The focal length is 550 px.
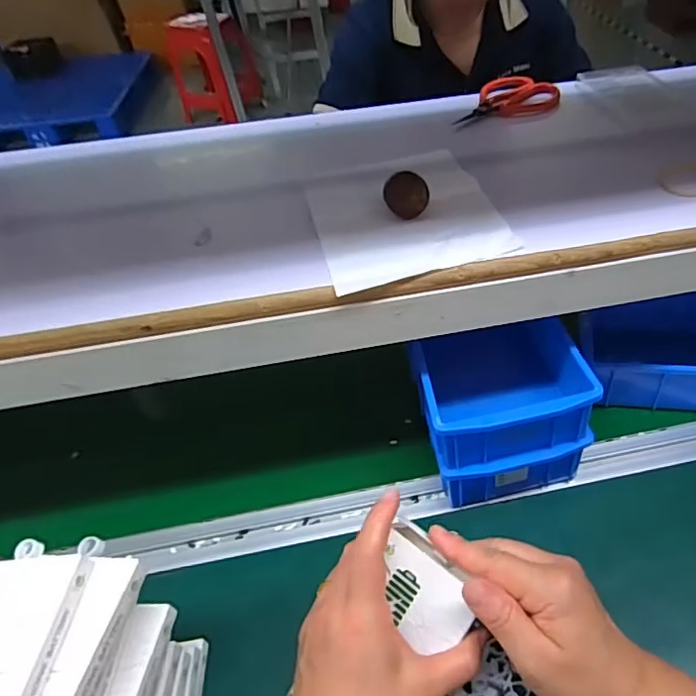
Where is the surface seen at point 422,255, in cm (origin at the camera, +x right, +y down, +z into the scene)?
(5.5, -6.3, 37.2)

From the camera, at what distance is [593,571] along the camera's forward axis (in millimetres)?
425

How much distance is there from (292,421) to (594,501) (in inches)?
14.46

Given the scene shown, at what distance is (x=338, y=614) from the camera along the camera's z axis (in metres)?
0.316

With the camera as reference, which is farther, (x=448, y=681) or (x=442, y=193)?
(x=442, y=193)

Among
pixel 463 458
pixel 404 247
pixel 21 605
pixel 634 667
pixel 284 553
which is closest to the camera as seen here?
pixel 634 667

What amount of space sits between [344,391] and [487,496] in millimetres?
244

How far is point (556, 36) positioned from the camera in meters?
0.883

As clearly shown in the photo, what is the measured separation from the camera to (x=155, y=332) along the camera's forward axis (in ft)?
1.240

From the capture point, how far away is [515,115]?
51.4 cm

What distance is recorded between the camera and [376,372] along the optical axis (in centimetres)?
64.1

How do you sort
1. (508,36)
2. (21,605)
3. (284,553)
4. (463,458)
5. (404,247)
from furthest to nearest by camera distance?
1. (508,36)
2. (284,553)
3. (463,458)
4. (404,247)
5. (21,605)

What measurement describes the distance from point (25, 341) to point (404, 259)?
237 millimetres

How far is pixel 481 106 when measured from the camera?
531mm

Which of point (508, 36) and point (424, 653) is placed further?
point (508, 36)

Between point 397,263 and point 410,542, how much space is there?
18.3 centimetres

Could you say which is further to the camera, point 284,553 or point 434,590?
point 284,553

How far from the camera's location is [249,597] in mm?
475

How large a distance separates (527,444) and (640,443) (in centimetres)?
14.5

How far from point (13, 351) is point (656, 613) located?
0.480m

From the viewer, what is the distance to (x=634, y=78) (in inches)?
20.83

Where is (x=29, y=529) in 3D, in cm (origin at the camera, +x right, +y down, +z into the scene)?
(-36.7, 22.1, 74.9)

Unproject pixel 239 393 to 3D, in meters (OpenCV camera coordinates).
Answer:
(-0.117, 0.054, 0.693)
